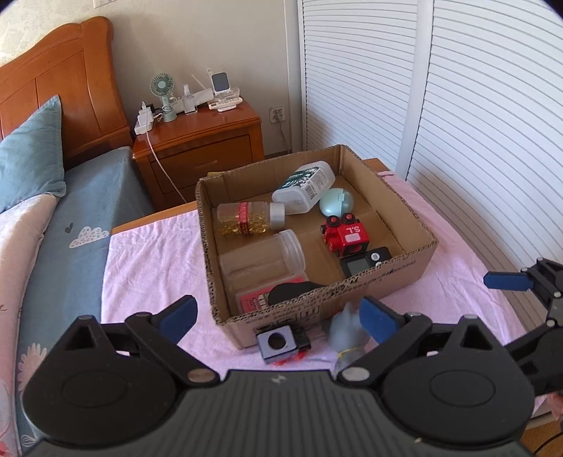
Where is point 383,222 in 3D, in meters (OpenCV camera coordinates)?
(0.154, -0.020, 0.360)

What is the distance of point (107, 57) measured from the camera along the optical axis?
65.0 cm

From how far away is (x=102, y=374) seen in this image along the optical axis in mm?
50

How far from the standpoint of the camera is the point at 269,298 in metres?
0.28

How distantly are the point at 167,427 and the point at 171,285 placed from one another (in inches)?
12.76

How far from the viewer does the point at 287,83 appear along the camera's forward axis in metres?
1.17

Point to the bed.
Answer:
(70, 218)

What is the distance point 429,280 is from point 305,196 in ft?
0.67

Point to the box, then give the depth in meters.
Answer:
(405, 267), 0.257 meters

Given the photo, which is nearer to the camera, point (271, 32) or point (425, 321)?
point (425, 321)

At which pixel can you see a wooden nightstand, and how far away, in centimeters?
(201,141), 83.4 centimeters

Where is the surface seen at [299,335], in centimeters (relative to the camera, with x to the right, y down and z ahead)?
(2.1, 9.5, 23.9)

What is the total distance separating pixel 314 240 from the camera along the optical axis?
347 millimetres

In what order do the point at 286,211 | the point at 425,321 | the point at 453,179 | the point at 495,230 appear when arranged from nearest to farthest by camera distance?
the point at 425,321, the point at 286,211, the point at 495,230, the point at 453,179

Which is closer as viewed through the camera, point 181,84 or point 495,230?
point 495,230

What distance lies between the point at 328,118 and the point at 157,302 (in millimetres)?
1030

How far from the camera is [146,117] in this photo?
853mm

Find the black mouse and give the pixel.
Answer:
[292,291]

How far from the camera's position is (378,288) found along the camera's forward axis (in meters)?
0.27

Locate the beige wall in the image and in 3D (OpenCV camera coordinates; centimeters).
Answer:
[211,42], at (-29.4, -86.0, 90.2)

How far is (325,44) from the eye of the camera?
833 millimetres

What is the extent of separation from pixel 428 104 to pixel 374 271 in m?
0.51
